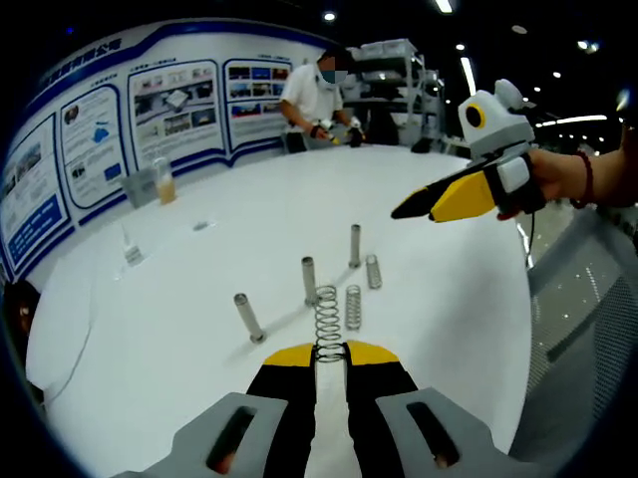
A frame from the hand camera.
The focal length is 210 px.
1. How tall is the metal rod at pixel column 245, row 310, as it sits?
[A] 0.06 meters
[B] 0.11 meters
A
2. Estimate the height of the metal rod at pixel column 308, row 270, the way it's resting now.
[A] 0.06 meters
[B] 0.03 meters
A
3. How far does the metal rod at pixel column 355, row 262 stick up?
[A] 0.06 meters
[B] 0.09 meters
A
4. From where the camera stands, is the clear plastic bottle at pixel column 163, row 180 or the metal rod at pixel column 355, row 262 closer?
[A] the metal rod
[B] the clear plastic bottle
A
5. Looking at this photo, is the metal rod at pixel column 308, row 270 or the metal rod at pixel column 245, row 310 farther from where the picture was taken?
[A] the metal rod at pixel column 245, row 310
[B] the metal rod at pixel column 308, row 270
B
